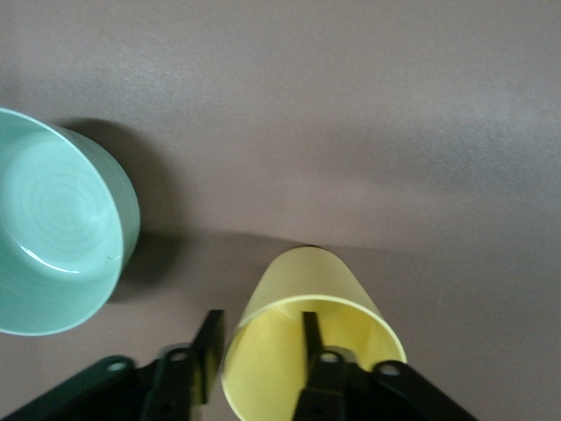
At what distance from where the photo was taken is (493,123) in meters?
0.18

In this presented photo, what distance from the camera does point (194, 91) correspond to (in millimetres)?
189

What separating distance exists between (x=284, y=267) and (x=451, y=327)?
0.12 m

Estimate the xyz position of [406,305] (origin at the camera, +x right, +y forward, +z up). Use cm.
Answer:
(7.9, 21.6, -5.8)

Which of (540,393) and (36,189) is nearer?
(36,189)

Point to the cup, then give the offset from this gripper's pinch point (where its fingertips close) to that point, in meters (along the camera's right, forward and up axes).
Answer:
(306,290), offset (0.020, -0.027, 0.031)

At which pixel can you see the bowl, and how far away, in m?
(53, 227), 0.213 m

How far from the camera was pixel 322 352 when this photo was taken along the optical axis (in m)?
0.12

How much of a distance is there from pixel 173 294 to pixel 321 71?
0.16 metres

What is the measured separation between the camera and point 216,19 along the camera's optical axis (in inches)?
7.04

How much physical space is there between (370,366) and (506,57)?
0.569 feet

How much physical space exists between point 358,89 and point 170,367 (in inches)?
6.27

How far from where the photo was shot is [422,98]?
184 millimetres

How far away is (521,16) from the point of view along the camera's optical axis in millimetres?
172

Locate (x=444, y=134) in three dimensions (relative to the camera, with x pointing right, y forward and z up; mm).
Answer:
(90, 188, 44)

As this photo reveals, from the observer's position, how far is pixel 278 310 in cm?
22.0

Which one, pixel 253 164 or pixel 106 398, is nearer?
pixel 106 398

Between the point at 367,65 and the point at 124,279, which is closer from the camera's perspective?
the point at 367,65

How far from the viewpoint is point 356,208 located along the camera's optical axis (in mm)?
202
